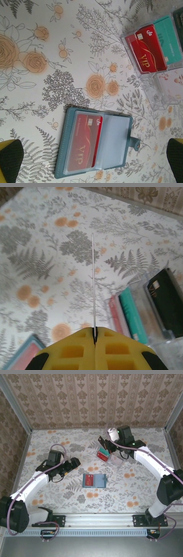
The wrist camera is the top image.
- object width the card holder at (120,137): 10.1 cm
